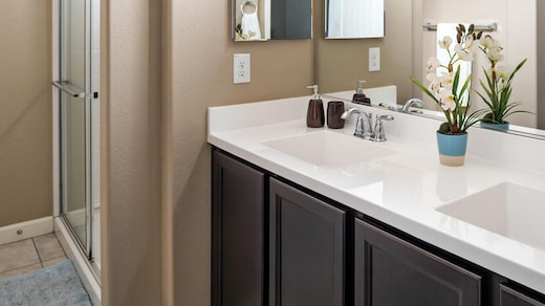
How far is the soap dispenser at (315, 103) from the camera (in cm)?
202.3
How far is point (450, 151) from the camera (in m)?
1.48
